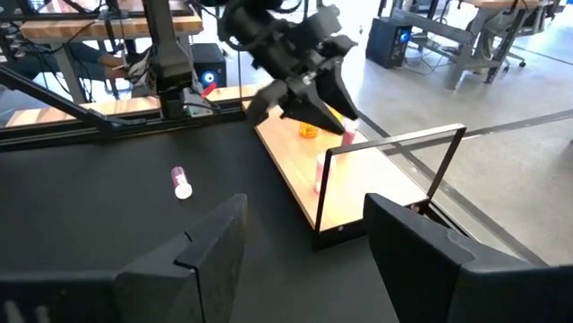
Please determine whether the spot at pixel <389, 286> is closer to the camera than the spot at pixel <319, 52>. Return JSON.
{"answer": true}
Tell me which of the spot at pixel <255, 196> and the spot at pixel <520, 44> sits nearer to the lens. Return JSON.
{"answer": "spot at pixel <255, 196>"}
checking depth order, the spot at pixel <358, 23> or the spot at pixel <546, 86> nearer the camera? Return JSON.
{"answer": "spot at pixel <546, 86>"}
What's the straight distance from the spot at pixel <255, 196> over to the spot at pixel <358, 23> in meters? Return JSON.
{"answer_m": 4.214}
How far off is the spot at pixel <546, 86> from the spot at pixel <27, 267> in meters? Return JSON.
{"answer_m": 4.305}
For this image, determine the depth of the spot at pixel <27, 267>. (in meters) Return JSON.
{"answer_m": 0.378}
